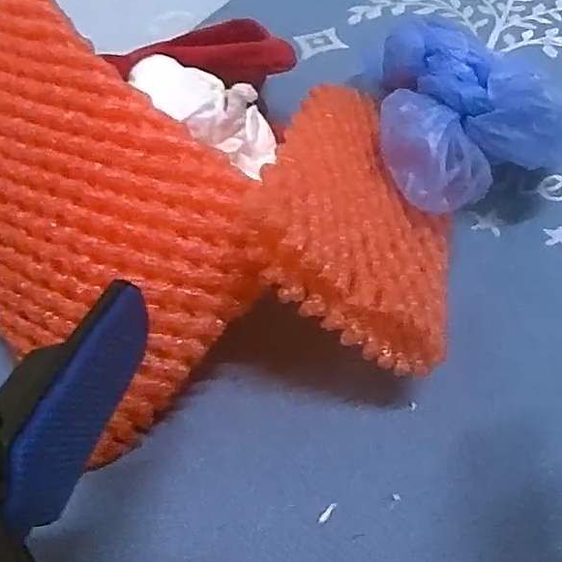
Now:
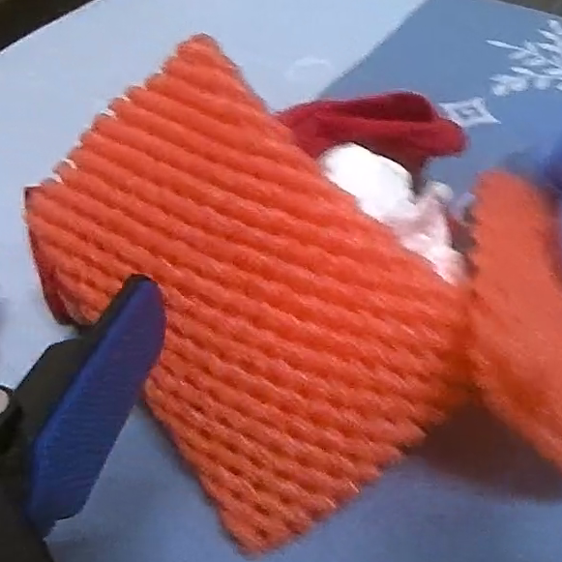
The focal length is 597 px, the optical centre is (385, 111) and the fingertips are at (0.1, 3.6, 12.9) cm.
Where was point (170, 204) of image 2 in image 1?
out of view
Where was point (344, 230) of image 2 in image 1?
[135, 125]
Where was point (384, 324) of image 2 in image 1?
[178, 215]
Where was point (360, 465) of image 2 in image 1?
[166, 361]
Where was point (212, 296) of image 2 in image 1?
[23, 199]
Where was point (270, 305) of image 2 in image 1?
[70, 201]
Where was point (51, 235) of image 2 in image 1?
out of view
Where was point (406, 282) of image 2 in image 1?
[199, 173]
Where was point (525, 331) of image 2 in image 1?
[331, 223]
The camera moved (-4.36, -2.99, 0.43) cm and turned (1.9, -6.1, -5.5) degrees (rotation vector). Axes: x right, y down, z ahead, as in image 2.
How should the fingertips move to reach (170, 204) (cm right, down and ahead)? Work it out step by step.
In image 1: out of view, so can't triangulate
Depth by eye ≈ 16.6 cm
Right of the camera ≈ -6.3 cm
Down from the camera ≈ 2.7 cm
Offset = (right, down, depth) − fingertips = (-6.3, 2.7, 16.6) − (0.1, 3.6, 12.9) = (-6.4, -0.9, 3.7) cm
If I closed now, would that point be between the fingertips? no
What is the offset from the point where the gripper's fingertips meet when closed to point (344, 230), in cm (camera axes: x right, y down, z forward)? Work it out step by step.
In image 1: (135, 125)
Lens distortion: too large to triangulate
Depth by eye ≈ 15.9 cm
Right of the camera = (x − centre x) × depth / focal length = (344 − 385) × 15.9 / 597 = -1.1 cm
Down from the camera = (y − centre y) × depth / focal length = (230 − 111) × 15.9 / 597 = 3.2 cm
Offset = (right, down, depth) − fingertips = (-1.1, 3.2, 15.9) − (0.1, 3.6, 12.9) = (-1.2, -0.4, 3.0) cm
If I closed now, would that point be between the fingertips? no
